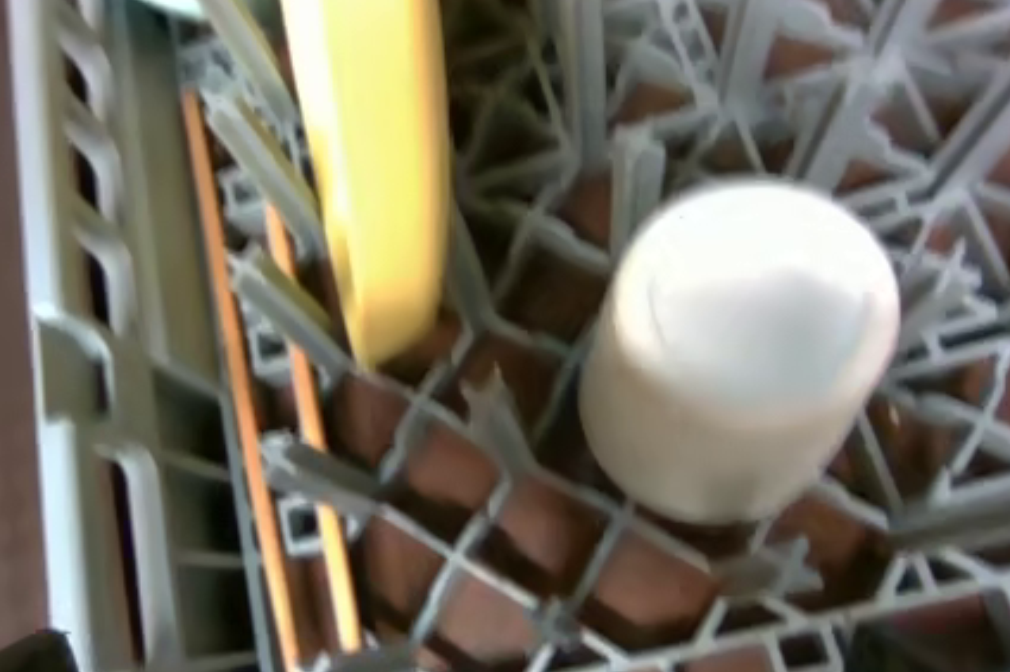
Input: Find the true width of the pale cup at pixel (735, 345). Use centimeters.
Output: 5.8 cm or so.
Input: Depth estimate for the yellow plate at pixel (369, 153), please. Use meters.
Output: Maybe 0.133 m.
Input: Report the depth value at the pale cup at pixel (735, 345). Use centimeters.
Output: About 15.7 cm.
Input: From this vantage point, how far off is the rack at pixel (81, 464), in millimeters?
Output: Looks like 205 mm.
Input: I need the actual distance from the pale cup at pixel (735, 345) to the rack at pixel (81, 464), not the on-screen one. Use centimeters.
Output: Somewhere around 16.5 cm.
